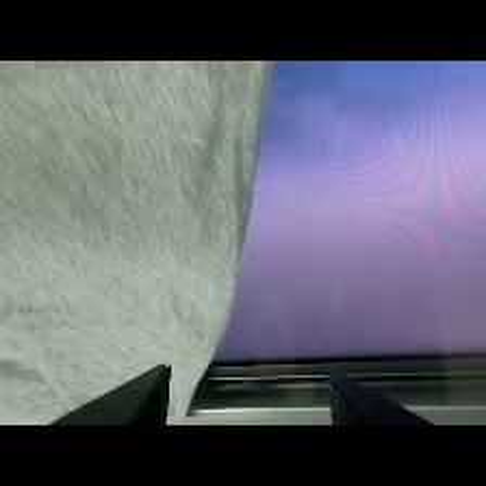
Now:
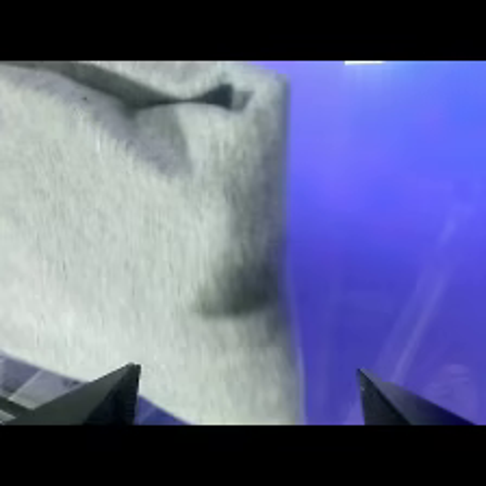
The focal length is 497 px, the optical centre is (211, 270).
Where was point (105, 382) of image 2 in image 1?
on the gripper
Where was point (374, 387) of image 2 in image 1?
on the gripper
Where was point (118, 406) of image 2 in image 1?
on the gripper
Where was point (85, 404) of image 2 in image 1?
on the gripper
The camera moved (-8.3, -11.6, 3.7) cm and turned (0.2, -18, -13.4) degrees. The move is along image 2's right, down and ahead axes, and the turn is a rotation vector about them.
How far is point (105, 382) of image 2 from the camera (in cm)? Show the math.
In image 1: it moves with the camera, so can't triangulate
Depth: about 14.4 cm
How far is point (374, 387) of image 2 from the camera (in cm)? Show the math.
In image 1: it moves with the camera, so can't triangulate
Depth: about 14.4 cm
